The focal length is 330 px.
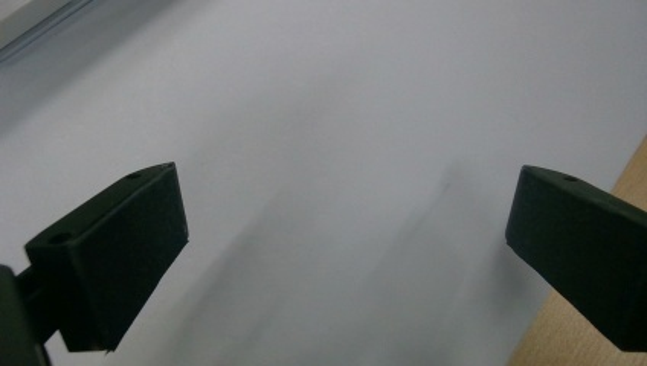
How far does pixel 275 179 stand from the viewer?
0.127m

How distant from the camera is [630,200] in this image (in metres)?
0.115

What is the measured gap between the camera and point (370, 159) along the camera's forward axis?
0.128 meters

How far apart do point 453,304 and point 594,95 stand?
0.338 feet

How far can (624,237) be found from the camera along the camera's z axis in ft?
0.197

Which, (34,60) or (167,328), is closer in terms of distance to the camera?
(167,328)

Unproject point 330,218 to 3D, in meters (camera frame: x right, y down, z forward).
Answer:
(0.003, 0.013, 0.119)

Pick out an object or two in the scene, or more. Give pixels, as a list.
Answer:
- tan strip (603,337)

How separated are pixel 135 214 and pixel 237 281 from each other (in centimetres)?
5.1

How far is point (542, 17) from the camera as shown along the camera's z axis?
149mm

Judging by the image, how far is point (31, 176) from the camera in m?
0.136

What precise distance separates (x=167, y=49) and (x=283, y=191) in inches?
3.84

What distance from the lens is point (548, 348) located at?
9.8 cm

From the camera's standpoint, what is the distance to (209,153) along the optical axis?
0.134 m

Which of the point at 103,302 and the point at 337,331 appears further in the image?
the point at 337,331

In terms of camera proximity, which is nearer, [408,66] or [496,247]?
[496,247]

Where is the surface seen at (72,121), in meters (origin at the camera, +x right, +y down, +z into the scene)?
(-0.111, -0.027, 0.146)

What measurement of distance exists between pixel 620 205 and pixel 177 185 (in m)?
0.100
